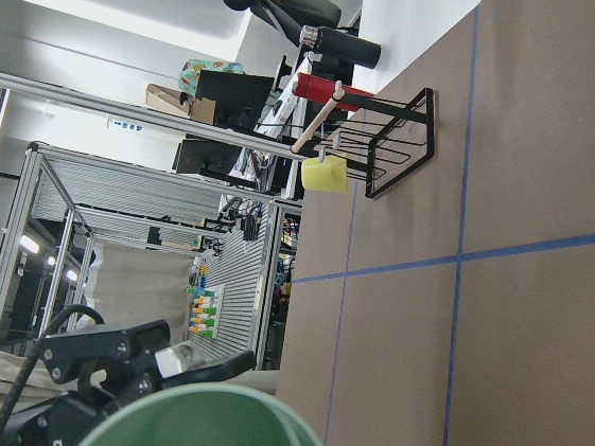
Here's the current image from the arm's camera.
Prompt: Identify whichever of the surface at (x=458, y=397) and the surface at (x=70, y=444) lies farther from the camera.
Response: surface at (x=458, y=397)

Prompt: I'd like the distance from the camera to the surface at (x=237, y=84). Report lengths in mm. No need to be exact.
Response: 2151

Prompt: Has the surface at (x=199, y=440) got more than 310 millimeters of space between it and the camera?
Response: No

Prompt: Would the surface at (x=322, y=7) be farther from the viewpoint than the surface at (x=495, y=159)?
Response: Yes

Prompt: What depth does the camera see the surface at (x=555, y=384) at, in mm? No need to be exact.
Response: 483

